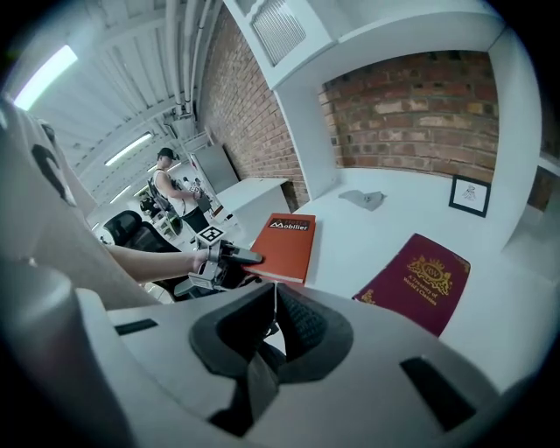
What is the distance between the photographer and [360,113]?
0.444 meters

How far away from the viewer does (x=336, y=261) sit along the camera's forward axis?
1.060 ft

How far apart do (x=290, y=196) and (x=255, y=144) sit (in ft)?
2.248

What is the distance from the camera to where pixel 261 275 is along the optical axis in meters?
0.321

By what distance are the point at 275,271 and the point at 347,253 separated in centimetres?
20.0

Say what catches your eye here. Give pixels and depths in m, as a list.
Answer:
- orange book (286,247): 0.375 m

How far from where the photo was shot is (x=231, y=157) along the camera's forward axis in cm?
218.9

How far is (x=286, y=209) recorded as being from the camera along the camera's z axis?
1294mm

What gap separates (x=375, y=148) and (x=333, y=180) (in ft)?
0.885

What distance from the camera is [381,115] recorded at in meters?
0.384

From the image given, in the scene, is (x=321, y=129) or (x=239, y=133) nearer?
(x=321, y=129)

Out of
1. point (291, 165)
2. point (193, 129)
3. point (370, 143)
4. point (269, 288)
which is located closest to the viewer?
point (269, 288)

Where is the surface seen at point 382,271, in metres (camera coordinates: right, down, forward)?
(0.206, 0.103, 0.209)

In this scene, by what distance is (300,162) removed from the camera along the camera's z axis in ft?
1.784

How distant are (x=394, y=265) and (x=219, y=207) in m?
2.117

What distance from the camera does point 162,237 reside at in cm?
92.3

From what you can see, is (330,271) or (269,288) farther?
(330,271)

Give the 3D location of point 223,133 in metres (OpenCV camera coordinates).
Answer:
(-0.886, -1.403, 1.850)
